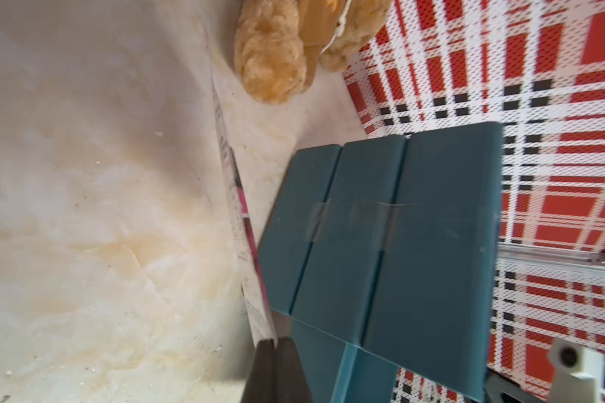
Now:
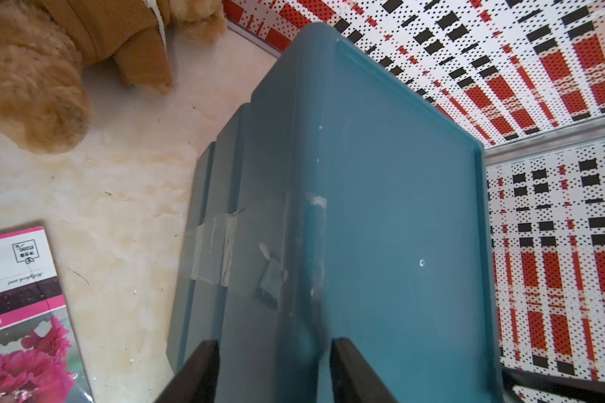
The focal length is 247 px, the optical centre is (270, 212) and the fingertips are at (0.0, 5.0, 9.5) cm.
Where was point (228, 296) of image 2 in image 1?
[388, 257]
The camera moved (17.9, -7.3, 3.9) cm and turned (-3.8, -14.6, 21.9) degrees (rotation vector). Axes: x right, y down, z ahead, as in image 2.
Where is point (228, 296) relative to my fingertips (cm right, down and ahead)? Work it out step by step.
In image 1: (388, 257)
Lens distortion: small
With the camera's turn undone = (388, 257) rotated by (3.8, 14.6, -21.9) degrees = (483, 178)
Shift in x = 483 - 228 = 255 px
Pixels from centre = 483 - 270 = 213 px
Depth = (focal length * move right - pixels from centre * move ahead) / shift = (247 * 17.9 - 213 * 3.9) / 255 = (4421.3 - 830.7) / 255 = 3590.6 / 255 = 14.1 cm
Right of the camera: about -2.4 cm
Down from the camera: about 4.5 cm
From the fingertips = (right, down, depth) - fingertips = (-2.4, 4.5, 14.1) - (0.0, 5.0, 9.5) = (-2.4, -0.5, 4.6) cm
Would the fingertips close on that exact spot? no
